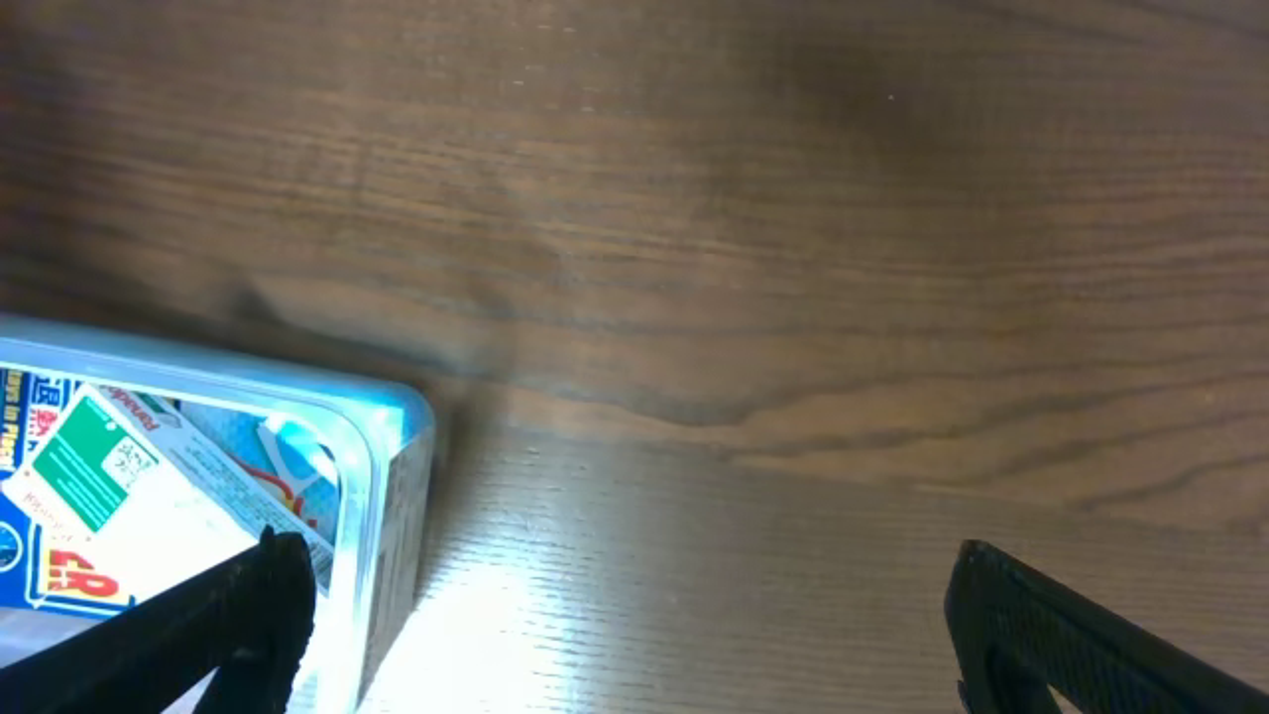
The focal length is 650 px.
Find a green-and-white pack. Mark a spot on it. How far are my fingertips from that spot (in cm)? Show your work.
Where the fingertips would meet: at (627, 590), depth ≈ 9.5 cm
Green-and-white pack: at (129, 486), depth ≈ 21.0 cm
Ahead = object depth - fingertip depth = 21.0 - 9.5 = 11.5 cm
Right of the fingertips ≈ -16.5 cm
Down from the fingertips ≈ 0.9 cm
Distance = √(ahead² + right² + down²) = √(11.5² + (-16.5)² + 0.9²) = 20.1 cm
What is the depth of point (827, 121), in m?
0.258
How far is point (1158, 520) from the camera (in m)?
0.269
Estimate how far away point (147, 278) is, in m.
0.265
